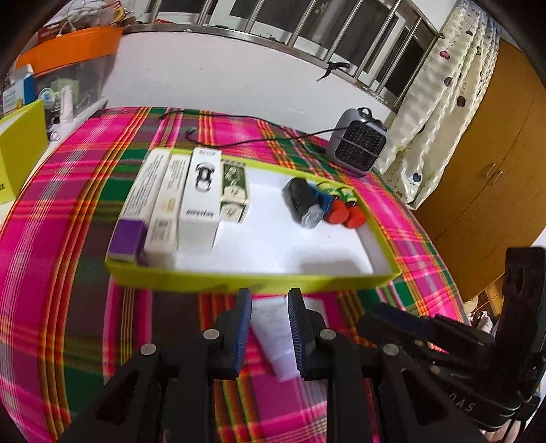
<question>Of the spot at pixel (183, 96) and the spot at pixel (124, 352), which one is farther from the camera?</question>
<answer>the spot at pixel (183, 96)</answer>
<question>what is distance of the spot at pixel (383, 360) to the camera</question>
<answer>60 millimeters</answer>
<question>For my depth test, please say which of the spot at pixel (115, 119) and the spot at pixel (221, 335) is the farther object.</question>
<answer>the spot at pixel (115, 119)</answer>
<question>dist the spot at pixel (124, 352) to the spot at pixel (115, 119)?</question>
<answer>412 millimeters</answer>
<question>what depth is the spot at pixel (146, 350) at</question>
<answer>65 millimeters</answer>
